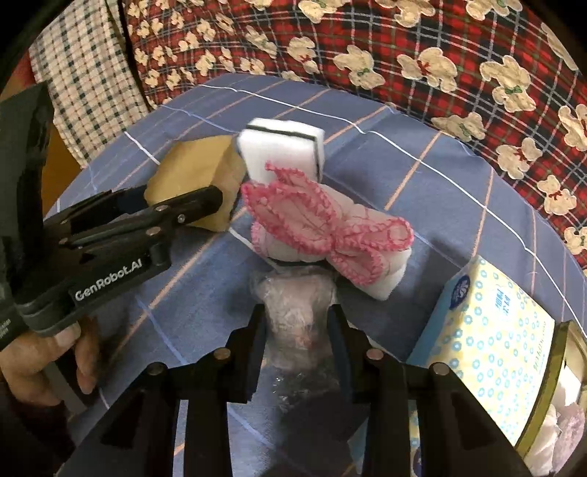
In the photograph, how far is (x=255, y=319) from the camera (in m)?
0.10

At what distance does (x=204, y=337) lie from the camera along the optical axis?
0.13m

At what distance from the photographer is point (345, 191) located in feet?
0.60

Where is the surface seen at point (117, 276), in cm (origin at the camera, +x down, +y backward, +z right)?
(0.9, -6.9, -7.1)

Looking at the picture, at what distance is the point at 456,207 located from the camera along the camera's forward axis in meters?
0.17

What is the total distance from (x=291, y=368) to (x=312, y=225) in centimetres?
7.8

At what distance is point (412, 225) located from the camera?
16.7 centimetres

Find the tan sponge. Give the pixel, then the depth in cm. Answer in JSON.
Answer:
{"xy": [198, 165], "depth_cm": 13.7}

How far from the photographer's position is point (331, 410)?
0.11m

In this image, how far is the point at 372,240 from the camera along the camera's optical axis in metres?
0.11

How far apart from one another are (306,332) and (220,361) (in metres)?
0.05

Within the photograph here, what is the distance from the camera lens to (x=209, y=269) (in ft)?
0.51

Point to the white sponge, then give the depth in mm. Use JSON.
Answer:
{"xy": [282, 150], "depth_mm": 129}

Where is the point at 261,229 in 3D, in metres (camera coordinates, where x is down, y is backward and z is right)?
(-0.014, -0.134, -0.021)

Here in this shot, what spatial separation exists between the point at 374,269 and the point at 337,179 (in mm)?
107

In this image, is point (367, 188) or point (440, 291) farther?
point (367, 188)

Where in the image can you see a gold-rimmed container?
(558,365)

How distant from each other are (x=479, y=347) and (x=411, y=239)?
6.7cm

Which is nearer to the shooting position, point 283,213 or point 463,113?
point 283,213

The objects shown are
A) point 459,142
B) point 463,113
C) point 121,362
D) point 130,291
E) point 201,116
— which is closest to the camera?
point 121,362
